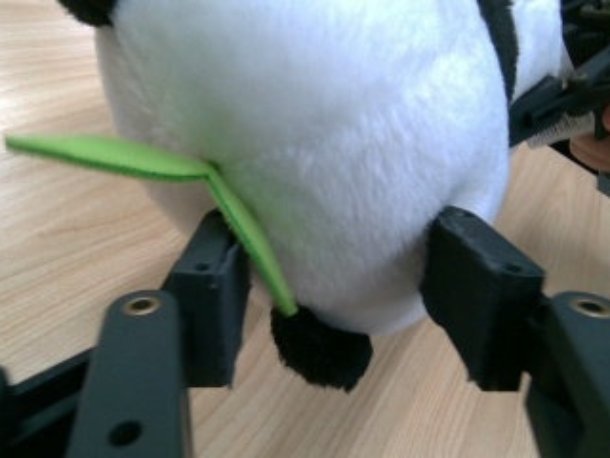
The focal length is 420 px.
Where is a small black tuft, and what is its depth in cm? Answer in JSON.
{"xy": [325, 352], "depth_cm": 12.0}
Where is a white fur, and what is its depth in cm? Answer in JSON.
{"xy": [332, 96], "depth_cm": 8.9}
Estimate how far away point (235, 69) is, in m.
0.09
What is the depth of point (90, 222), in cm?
21.1
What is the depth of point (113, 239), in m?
0.21
